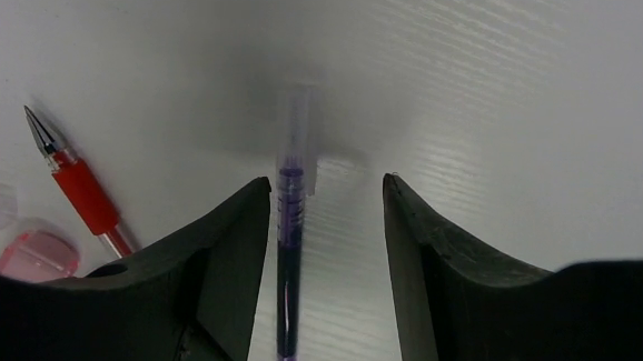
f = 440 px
To reach the red pen, the hand has to go left.
The depth of the red pen is 162 mm.
